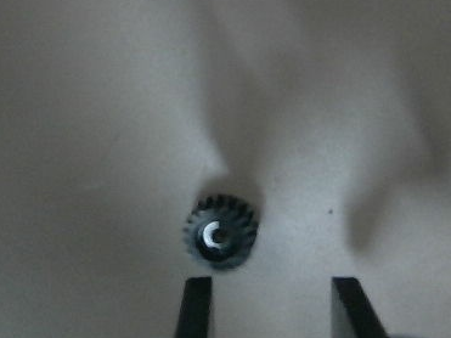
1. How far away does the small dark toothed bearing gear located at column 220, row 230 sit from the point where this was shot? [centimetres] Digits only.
17.5
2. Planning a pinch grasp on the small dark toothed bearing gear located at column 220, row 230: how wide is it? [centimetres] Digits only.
2.1
